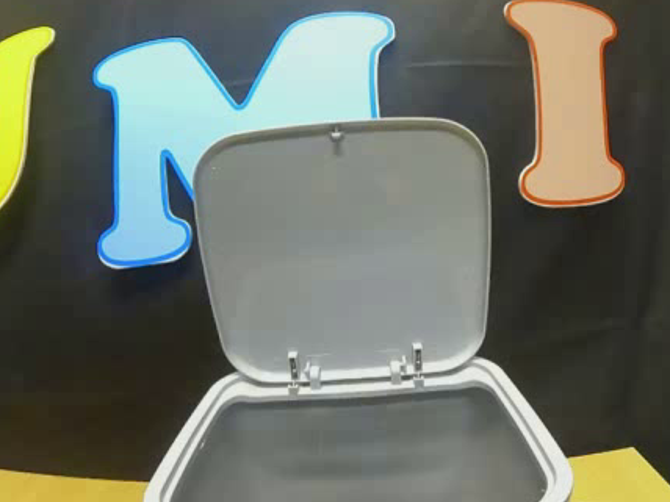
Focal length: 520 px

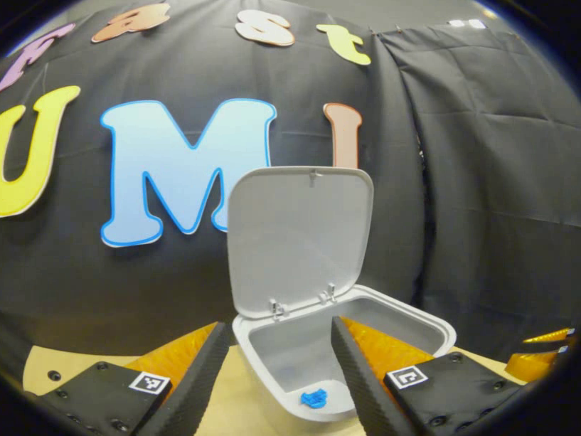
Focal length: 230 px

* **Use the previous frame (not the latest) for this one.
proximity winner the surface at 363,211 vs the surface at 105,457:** The surface at 363,211
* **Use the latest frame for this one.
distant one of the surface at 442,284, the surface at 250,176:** The surface at 442,284
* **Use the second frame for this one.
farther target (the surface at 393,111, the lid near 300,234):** The surface at 393,111
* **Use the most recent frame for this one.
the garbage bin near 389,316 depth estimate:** 26.6cm
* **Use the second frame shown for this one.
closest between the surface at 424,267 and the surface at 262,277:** The surface at 262,277
